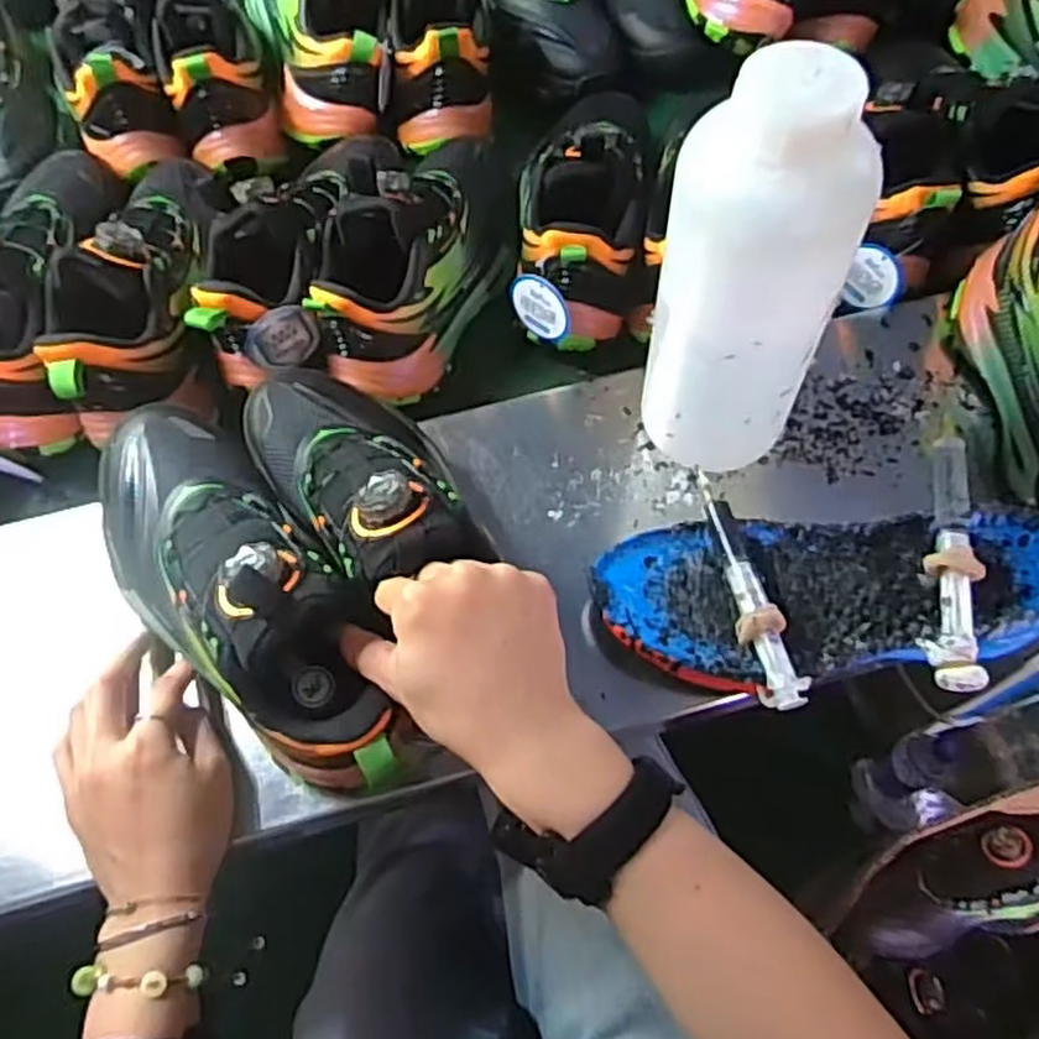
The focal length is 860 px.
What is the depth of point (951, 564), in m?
0.465
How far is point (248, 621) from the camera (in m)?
0.399
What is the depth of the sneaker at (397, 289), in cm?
60.2
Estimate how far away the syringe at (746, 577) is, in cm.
48.9
